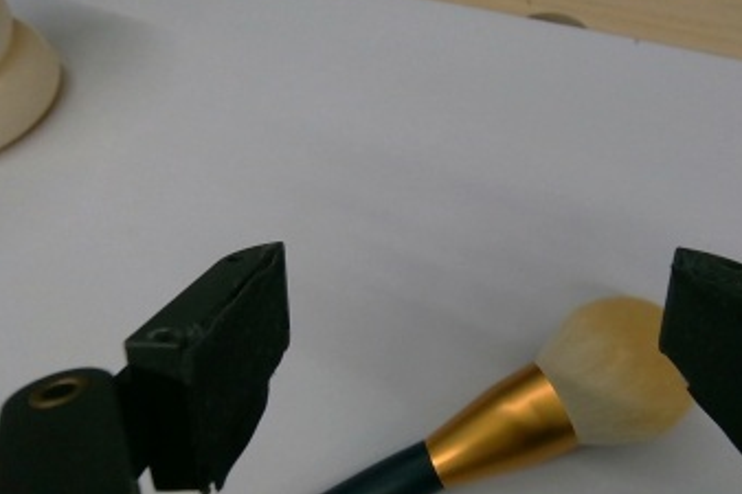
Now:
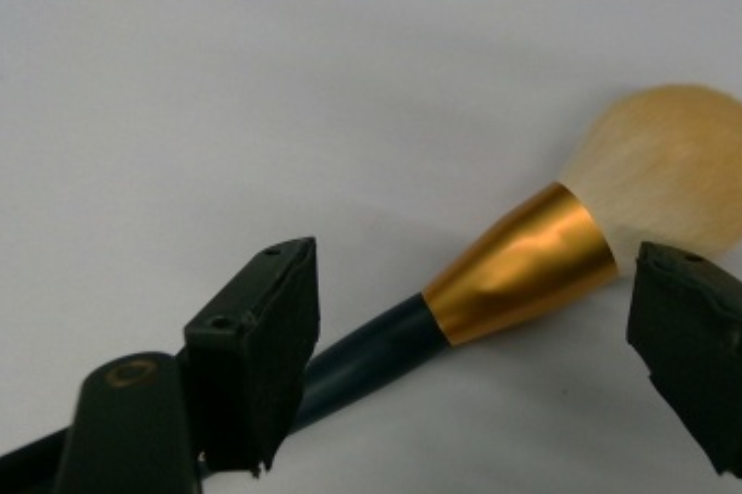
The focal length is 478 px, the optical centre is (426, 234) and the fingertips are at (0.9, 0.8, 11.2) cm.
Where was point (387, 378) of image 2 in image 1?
out of view
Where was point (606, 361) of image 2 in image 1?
out of view
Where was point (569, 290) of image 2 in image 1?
[541, 451]
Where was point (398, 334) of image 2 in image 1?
[402, 474]
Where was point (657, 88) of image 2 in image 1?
[611, 298]
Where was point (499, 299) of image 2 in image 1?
[484, 452]
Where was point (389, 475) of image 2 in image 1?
out of view
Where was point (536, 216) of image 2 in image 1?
[516, 389]
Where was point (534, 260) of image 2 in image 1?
[512, 423]
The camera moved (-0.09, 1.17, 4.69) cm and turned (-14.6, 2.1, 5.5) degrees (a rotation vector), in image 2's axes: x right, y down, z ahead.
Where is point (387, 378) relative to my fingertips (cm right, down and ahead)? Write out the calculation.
Match in image 1: out of view, so can't triangulate
Depth by eye ~ 12.6 cm
Right of the camera = (x - centre x) * depth / focal length = (387 - 426) * 12.6 / 478 = -1.0 cm
Down from the camera = (y - centre y) * depth / focal length = (378 - 234) * 12.6 / 478 = 3.8 cm
From the fingertips = (right, down, depth) - fingertips = (-1.0, 3.8, 12.6) - (0.9, 0.8, 11.2) = (-1.9, 3.0, 1.4) cm
Would closing now pinch that exact spot? no
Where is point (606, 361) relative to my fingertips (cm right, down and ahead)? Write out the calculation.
Match in image 1: out of view, so can't triangulate
Depth by eye ~ 12.9 cm
Right of the camera = (x - centre x) * depth / focal length = (606 - 426) * 12.9 / 478 = 4.9 cm
Down from the camera = (y - centre y) * depth / focal length = (361 - 234) * 12.9 / 478 = 3.4 cm
From the fingertips = (right, down, depth) - fingertips = (4.9, 3.4, 12.9) - (0.9, 0.8, 11.2) = (4.0, 2.6, 1.7) cm
Would closing now pinch that exact spot? no
